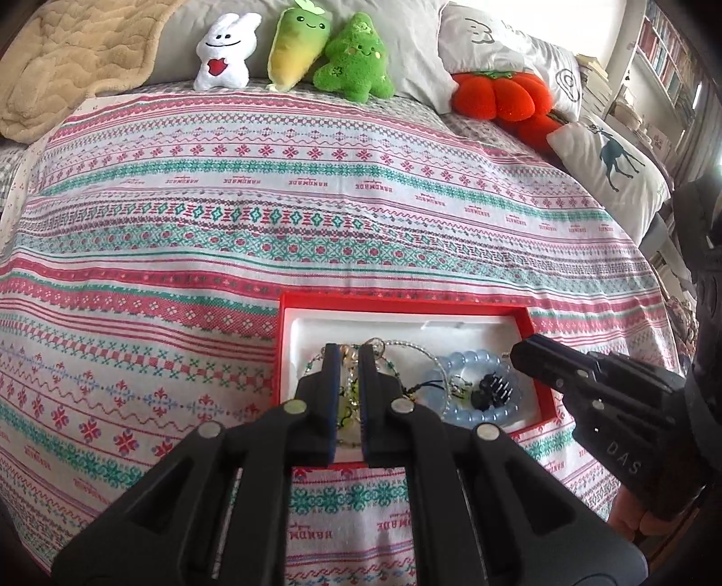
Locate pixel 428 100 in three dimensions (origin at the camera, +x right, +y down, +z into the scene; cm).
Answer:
(20.5, -47.0, 57.6)

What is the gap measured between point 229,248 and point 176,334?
0.077m

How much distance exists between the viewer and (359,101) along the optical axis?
448mm

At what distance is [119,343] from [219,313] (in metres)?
0.079

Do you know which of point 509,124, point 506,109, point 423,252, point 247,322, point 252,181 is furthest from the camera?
point 509,124

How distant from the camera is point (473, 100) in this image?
54.6cm

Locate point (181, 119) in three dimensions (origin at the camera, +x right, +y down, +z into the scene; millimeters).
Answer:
(-216, -213, 264)

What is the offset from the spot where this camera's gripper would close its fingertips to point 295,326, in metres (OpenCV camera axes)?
(-0.029, -0.011, 0.021)

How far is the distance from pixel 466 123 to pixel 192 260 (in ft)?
2.260

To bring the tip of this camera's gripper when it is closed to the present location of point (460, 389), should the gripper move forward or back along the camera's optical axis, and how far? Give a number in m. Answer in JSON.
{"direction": "forward", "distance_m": 0.023}

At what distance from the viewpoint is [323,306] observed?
156 mm

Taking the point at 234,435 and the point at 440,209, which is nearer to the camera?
the point at 234,435

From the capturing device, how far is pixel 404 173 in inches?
12.08

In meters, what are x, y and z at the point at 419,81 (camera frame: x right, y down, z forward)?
(0.169, -0.482, 0.515)

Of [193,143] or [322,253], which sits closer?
[322,253]

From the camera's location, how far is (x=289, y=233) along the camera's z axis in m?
0.219

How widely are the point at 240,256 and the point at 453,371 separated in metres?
0.169

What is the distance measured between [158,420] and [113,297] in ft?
0.322

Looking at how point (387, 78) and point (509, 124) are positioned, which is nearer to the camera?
point (387, 78)

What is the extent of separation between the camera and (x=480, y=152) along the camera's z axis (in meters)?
0.364

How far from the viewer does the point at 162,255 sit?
18.1cm

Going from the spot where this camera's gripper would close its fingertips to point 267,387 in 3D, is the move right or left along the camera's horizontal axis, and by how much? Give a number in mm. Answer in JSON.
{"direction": "left", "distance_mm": 52}

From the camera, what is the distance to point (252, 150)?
10.86 inches

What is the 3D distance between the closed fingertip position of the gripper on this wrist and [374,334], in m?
0.035

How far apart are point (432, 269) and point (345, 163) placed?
156mm

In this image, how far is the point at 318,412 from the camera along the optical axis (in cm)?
7.5

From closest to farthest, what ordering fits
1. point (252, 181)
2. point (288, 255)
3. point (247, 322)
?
point (247, 322) → point (288, 255) → point (252, 181)
